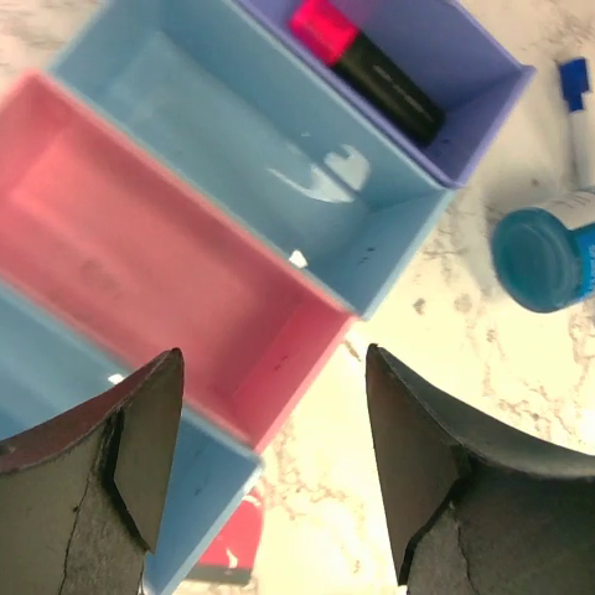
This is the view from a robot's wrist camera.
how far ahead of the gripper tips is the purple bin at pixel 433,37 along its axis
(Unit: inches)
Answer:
About 7.2 in along the axis.
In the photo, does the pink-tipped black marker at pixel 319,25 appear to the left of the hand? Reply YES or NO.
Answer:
NO.
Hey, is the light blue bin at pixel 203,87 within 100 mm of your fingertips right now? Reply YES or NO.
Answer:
NO.
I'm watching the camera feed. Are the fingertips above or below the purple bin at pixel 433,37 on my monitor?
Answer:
In the photo, the fingertips are below the purple bin at pixel 433,37.
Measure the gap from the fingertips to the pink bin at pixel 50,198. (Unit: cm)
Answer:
My estimate: 17.0 cm.
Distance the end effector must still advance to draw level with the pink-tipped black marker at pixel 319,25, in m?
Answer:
Something like 0.206 m.
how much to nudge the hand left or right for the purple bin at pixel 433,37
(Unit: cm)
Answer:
About 8.2 cm to the right, I think.
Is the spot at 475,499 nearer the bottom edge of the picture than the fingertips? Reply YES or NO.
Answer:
YES.
